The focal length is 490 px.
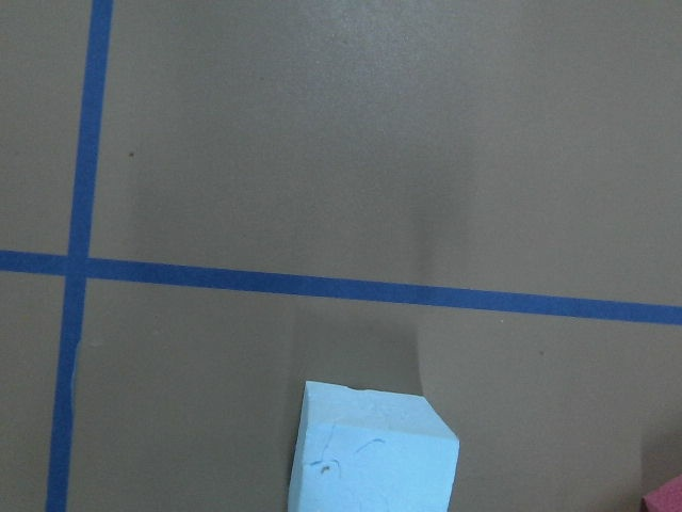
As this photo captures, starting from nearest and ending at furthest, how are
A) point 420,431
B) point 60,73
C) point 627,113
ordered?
point 420,431 < point 60,73 < point 627,113

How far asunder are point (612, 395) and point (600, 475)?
0.143 ft

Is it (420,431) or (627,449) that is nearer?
(420,431)

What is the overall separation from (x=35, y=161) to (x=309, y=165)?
0.433ft

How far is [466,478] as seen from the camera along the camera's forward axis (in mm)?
257

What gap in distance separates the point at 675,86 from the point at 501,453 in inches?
8.48

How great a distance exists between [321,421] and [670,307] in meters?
0.201

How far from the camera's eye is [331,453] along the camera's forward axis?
19.1 centimetres

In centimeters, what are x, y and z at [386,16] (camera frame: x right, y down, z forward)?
(2.3, -12.0, 24.8)

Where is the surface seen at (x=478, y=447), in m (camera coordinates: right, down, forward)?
(0.072, 0.101, 0.257)

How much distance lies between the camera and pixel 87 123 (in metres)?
0.238

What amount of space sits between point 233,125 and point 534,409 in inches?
8.39

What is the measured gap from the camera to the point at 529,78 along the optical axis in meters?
0.254

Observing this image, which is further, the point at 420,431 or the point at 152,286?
the point at 152,286

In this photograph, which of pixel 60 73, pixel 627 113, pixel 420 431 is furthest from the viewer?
pixel 627 113

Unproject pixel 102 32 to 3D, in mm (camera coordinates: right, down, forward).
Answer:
(-116, -107, 238)

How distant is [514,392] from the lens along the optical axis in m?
0.258

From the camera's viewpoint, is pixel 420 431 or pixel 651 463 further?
pixel 651 463

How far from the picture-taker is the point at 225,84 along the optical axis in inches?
9.56

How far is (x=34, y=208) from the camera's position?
0.778ft

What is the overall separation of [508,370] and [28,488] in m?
0.248

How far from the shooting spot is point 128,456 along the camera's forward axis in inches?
9.59

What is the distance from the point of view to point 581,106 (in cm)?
25.7
